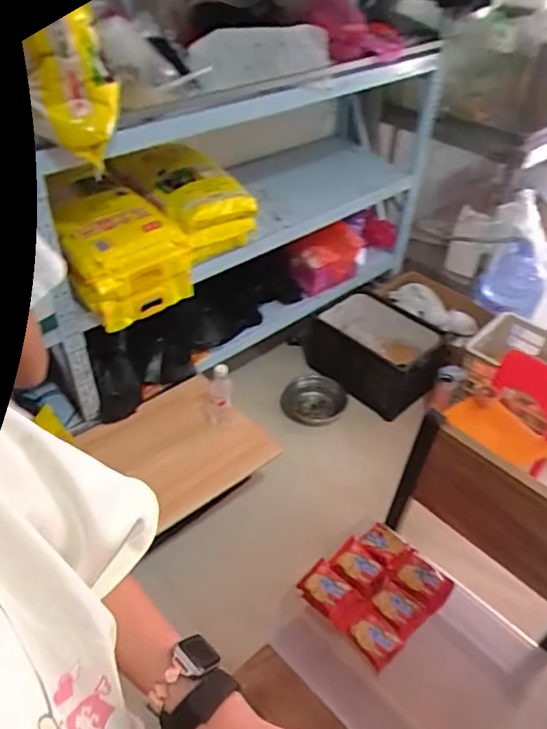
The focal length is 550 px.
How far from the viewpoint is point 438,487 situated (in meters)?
0.947

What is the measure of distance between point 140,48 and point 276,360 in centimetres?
113.5

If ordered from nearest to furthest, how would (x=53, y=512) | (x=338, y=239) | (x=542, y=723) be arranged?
(x=53, y=512)
(x=542, y=723)
(x=338, y=239)

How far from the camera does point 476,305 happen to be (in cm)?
209.2

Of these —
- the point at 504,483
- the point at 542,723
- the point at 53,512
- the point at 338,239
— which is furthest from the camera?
the point at 338,239

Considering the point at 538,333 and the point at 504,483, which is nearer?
the point at 504,483

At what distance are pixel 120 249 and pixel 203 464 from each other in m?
0.606

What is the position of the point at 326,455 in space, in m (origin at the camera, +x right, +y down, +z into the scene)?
(0.185, 0.316, 1.903)

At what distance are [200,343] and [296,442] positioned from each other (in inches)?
19.68

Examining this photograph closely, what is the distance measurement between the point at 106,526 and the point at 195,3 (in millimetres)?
1382

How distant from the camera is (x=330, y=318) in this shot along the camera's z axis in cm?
206.5

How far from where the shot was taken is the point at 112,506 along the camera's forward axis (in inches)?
17.16

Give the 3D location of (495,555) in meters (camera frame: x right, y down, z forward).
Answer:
(0.368, 0.317, 0.907)

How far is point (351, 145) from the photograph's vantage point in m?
1.993

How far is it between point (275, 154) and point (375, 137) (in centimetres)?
51.7

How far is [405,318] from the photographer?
200.9 centimetres

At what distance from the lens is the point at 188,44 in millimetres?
1294

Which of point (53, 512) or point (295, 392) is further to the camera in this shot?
point (295, 392)

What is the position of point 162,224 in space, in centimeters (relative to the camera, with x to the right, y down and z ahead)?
(-27.7, -34.8, 135.7)

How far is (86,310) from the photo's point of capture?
1323 millimetres

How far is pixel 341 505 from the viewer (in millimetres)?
1764

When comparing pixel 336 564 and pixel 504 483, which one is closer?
pixel 504 483

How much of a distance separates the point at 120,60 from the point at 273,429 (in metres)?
1.205
